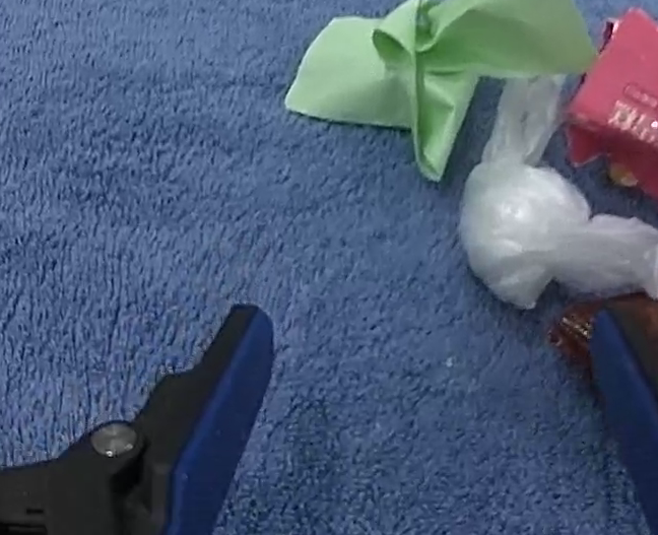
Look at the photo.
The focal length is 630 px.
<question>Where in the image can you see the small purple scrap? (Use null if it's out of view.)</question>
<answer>null</answer>
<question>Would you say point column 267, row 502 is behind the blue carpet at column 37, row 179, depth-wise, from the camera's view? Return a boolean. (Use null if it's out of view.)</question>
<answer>False</answer>
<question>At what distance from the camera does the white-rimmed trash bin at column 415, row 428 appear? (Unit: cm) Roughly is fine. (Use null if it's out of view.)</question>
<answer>null</answer>
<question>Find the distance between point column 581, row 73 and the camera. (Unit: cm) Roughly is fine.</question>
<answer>About 17 cm</answer>
